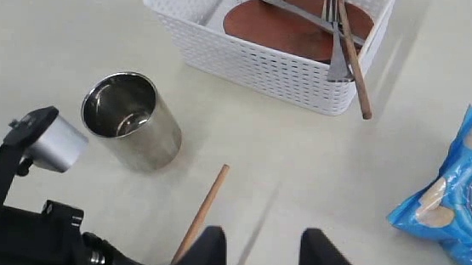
What's the grasp width for the cup? Tell me briefly. Around 62 mm, I'd say.
Tell me which of the brown plate and the fork sits nearer to the lens. Tell me briefly. Going with the fork.
I'm curious how long the cup is. Answer in a sentence. I'd say 95 mm.
